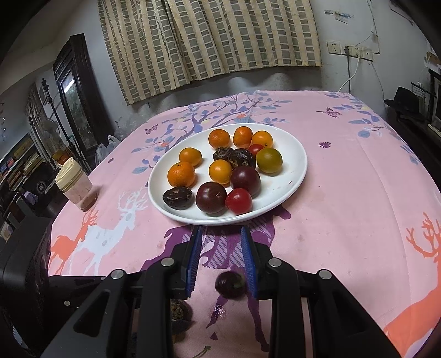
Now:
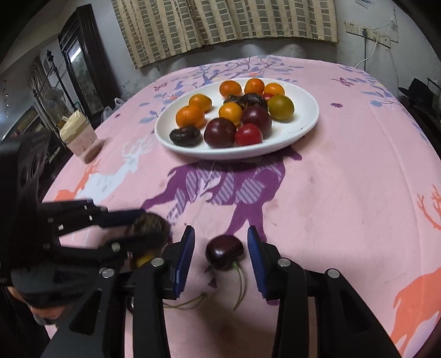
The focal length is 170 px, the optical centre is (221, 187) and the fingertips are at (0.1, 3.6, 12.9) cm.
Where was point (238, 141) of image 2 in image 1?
[228, 207]
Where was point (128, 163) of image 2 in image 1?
[125, 218]
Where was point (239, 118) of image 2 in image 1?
[229, 177]
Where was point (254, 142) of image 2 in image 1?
[244, 207]
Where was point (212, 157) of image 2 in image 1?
[205, 223]
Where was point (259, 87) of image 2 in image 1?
[247, 137]
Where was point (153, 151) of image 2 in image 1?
[149, 209]
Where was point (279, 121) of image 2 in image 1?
[268, 174]
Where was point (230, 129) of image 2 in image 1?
[220, 194]
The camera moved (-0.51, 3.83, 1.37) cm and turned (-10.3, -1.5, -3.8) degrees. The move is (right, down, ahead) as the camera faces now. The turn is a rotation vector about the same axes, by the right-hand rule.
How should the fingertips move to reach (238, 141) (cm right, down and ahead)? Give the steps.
In image 1: (228, 207)
Lens distortion: small
Without the rotation = (228, 207) rotated by (10.3, 1.5, 3.8) degrees = (232, 177)
Parallax in y = 177 − 141 = 36 px
Pixels from centre = 177 − 187 = -10 px
Depth = (focal length × move down − pixels from centre × move ahead) ÷ parallax = (170 × 3.83 − (-10) × 1.37) ÷ 36 = (651.1 − (-13.7)) ÷ 36 = 664.8 ÷ 36 = 18.5 cm
Right of the camera = (x − centre x) × depth ÷ focal length = (238 − 221) × 18.5 ÷ 170 = 1.9 cm
Down from the camera = (y − centre y) × depth ÷ focal length = (141 − 187) × 18.5 ÷ 170 = -5.0 cm
From the fingertips = (right, down, depth) − fingertips = (1.9, -5.0, 18.5) − (0.1, 3.6, 12.9) = (1.8, -8.6, 5.6) cm
Between the fingers? no
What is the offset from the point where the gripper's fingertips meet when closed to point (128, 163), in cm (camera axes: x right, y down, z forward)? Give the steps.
In image 1: (125, 218)
Lens distortion: too large to triangulate
Depth ≈ 25.9 cm
Right of the camera ≈ -16.0 cm
Down from the camera ≈ -4.2 cm
From the fingertips = (right, down, depth) − fingertips = (-16.0, -4.2, 25.9) − (0.1, 3.6, 12.9) = (-16.1, -7.8, 13.0) cm
Between the fingers? no
